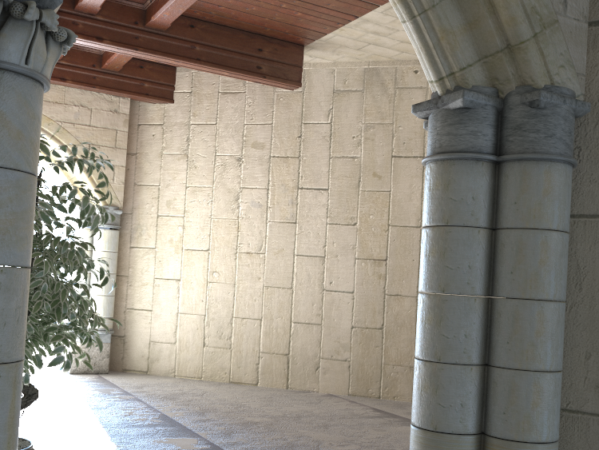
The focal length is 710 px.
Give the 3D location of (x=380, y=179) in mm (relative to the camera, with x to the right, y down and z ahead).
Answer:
(801, -447, 7050)

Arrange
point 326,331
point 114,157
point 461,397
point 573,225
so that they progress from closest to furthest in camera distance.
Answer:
point 461,397
point 573,225
point 326,331
point 114,157

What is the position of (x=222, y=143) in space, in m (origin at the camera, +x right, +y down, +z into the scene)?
(-0.82, -0.86, 7.53)

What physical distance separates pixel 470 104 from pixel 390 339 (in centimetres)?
473

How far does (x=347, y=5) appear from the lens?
19.1ft

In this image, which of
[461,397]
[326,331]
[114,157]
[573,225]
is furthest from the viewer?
[114,157]

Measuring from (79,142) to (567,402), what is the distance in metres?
6.03

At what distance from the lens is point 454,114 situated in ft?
8.01

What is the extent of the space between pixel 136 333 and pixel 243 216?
5.68 feet

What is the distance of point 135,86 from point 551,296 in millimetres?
6038

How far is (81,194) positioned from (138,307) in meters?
1.34

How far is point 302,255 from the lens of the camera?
7181mm

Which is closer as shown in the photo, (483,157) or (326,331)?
(483,157)

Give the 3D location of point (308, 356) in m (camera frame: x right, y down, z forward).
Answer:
(0.09, 1.33, 7.06)

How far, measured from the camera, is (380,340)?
6891mm

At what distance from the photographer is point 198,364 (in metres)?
7.36

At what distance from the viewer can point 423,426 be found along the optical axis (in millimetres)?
2388

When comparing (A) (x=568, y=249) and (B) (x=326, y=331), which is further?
(B) (x=326, y=331)

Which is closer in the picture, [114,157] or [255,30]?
[255,30]

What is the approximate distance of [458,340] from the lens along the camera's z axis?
7.76 feet

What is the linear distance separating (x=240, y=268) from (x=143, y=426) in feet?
8.80

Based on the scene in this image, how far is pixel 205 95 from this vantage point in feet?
25.1

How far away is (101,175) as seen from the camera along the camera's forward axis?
3174 millimetres
